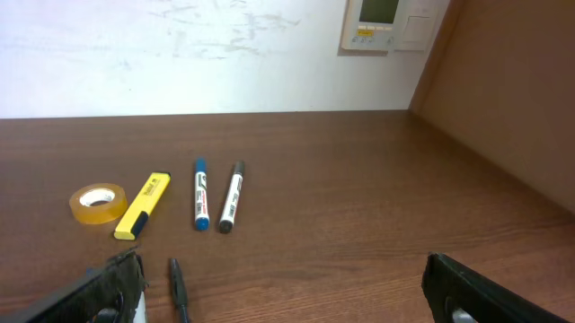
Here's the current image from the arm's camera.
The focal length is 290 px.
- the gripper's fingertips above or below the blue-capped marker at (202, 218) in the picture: Below.
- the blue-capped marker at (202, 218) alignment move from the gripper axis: 95 millimeters left, 126 millimeters down.
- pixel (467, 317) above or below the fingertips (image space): Below.
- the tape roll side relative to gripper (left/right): Left.
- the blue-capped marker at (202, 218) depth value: 331 millimeters.
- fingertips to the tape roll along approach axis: 194 millimeters.
